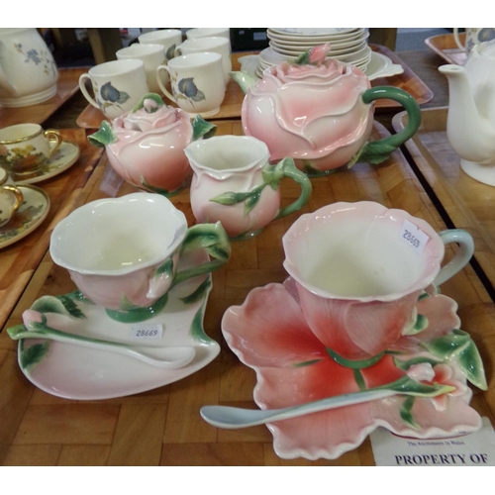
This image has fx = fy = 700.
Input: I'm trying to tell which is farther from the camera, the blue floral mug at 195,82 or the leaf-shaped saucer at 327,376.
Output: The blue floral mug.
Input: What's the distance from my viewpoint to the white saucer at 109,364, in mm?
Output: 538 millimetres.
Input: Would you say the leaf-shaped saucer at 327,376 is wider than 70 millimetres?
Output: Yes.
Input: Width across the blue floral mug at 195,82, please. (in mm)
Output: 80 millimetres.
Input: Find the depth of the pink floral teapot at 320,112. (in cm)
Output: 68.6 centimetres.
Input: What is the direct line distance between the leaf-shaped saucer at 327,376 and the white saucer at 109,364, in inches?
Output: 6.6 inches.
